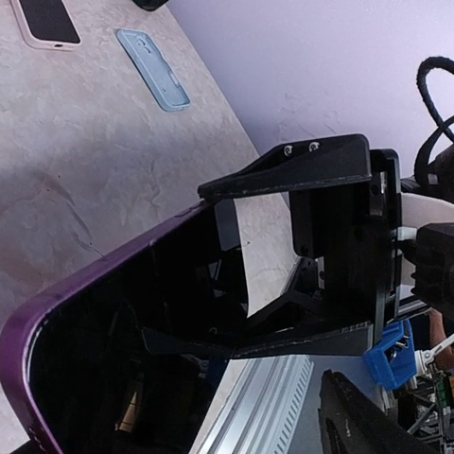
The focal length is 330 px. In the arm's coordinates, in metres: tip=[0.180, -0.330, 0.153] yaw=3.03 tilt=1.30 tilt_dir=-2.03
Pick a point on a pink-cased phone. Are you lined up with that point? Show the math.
Pink-cased phone: pixel (45, 21)
Where the gripper would land if lowered vertically: (36, 406)
Gap right in the image ≈ -0.136 m, after correcting for the viewing angle (in raw pixels, the point is right of the landing spot)
Gap up in the image ≈ 0.339 m
Image right, in the arm's axes = (cos(yaw), sin(yaw)) = (cos(3.03), sin(3.03)) = (-0.994, 0.111)
Image up, in the arm's axes = (-sin(yaw), cos(yaw)) = (-0.111, -0.994)
Move = gap right × image right + gap up × image up = -0.136 × (-0.994, 0.111) + 0.339 × (-0.111, -0.994) = (0.098, -0.352) m
Target = tip + move = (0.180, -0.330) + (0.098, -0.352) = (0.278, -0.682) m
Length of the move = √(0.098² + (-0.352)²) = 0.365 m
Lined up (within 0.02 m)? 0.365 ≥ 0.02, so no
